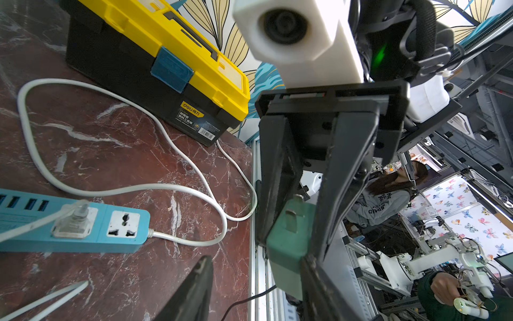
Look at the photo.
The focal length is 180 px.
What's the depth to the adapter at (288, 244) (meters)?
0.100 m
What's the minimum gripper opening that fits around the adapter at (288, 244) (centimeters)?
2.3 cm
